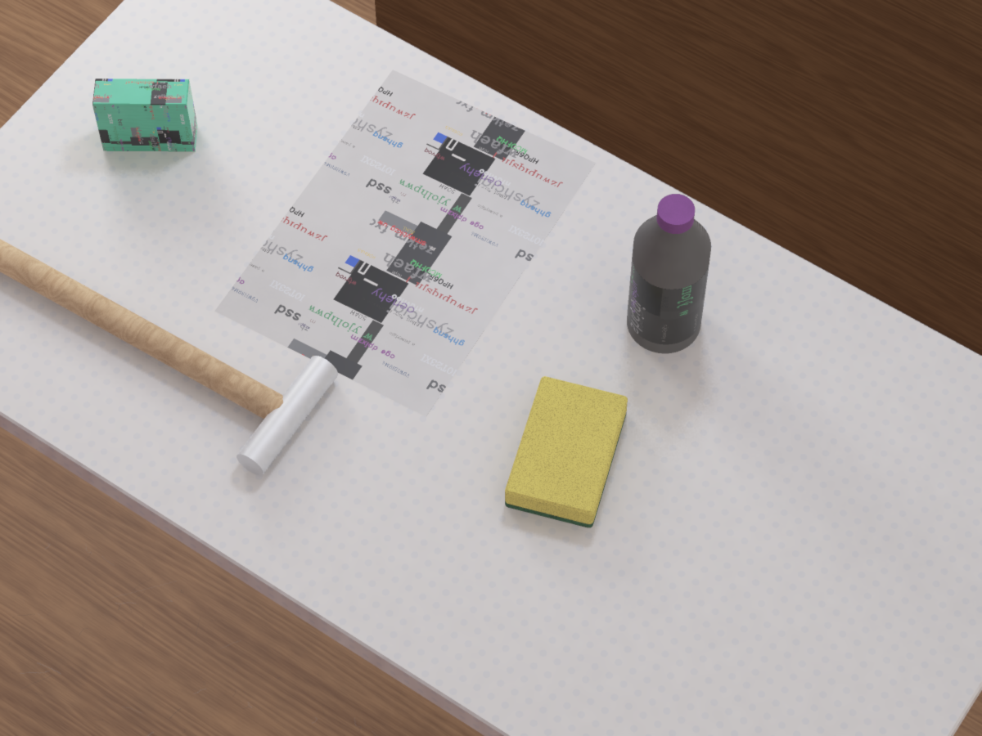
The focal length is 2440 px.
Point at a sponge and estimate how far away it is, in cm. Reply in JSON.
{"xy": [566, 451], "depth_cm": 198.5}
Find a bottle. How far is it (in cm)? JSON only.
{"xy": [668, 277], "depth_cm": 196.1}
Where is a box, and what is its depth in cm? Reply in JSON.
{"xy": [145, 114], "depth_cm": 212.4}
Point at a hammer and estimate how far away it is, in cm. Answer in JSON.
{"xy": [185, 358], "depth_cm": 203.4}
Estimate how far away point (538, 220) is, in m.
2.132
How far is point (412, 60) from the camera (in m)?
2.222
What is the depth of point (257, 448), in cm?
198.8
